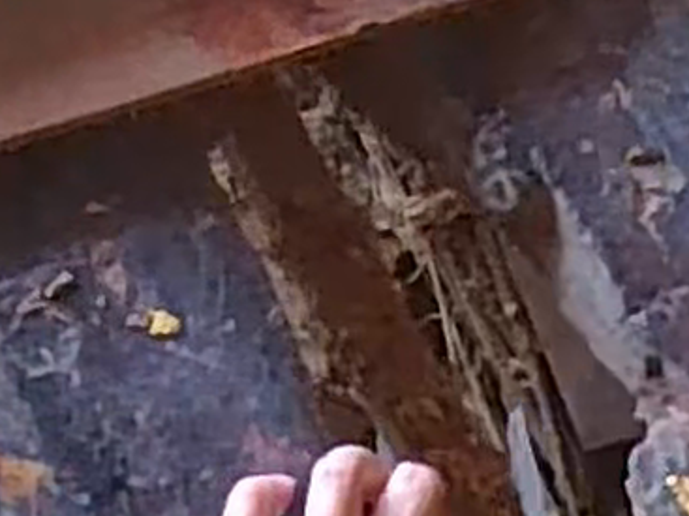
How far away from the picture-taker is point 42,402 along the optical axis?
0.52 meters

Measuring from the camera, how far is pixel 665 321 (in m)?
0.55

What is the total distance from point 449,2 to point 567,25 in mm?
51

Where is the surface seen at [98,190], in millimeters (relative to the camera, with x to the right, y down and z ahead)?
(-88, -24, 528)

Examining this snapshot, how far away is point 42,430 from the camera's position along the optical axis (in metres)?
0.51

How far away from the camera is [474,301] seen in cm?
104.6

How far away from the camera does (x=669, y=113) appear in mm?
564

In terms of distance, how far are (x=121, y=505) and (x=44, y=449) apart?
3.3cm

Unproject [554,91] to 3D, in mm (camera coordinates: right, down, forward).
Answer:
(79, -63, 562)

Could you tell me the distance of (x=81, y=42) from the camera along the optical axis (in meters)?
0.52

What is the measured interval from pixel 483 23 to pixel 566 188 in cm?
7.2

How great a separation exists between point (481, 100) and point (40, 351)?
194mm

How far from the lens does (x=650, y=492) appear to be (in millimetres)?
559

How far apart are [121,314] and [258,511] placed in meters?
0.09

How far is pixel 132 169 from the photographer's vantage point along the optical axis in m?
0.53

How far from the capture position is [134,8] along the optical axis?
20.71 inches

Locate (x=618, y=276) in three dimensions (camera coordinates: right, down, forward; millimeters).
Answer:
(102, 7, 554)
